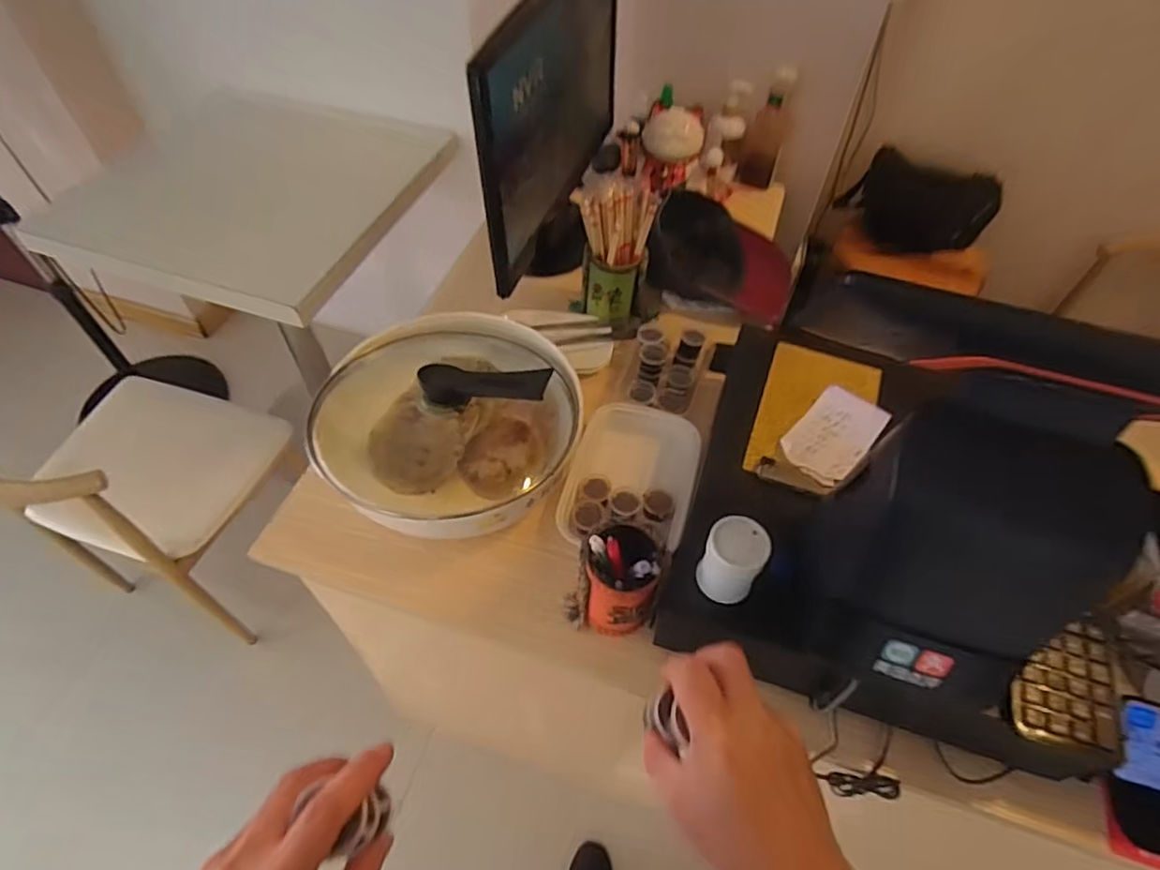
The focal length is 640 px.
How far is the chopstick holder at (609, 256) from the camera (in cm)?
93.1
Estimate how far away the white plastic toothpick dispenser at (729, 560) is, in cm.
61.3
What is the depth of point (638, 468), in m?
0.81
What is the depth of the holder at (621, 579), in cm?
69.9
